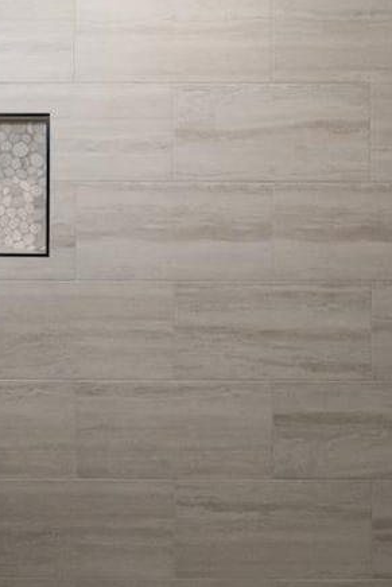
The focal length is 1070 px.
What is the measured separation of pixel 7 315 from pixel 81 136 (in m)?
0.60

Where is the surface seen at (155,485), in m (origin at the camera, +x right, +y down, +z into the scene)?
(-0.13, 0.59, 3.38)

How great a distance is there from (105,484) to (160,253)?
74 centimetres

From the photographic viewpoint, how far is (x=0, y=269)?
3308 mm

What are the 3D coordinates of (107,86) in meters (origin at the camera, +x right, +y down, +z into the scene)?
(-0.28, -0.64, 3.28)

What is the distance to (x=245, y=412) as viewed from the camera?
338 cm

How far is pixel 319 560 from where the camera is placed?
11.2ft

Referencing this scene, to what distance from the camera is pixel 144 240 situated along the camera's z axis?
3318 mm

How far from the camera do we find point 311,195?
3.33m

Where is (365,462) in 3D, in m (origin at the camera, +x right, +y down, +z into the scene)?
(0.52, 0.52, 3.40)

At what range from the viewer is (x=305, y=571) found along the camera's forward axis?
3.42 m

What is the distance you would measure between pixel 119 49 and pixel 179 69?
20 cm

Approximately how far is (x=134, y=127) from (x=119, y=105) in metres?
0.08

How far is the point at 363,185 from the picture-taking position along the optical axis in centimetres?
333

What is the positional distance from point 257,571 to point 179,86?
1.52m

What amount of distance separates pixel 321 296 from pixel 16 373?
976mm

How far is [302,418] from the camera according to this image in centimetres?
338

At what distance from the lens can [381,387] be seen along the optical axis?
133 inches
